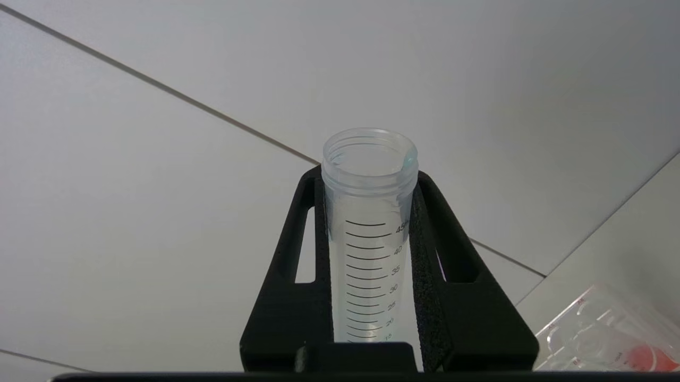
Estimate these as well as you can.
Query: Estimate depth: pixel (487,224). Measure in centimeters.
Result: 38.5 cm
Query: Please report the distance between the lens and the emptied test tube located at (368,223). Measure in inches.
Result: 4.5 in
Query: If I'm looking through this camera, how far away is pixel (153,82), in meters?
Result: 0.286 m
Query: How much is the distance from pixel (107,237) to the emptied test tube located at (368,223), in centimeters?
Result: 34.1 cm
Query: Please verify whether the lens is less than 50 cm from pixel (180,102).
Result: Yes
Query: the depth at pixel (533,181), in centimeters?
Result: 36.4 cm
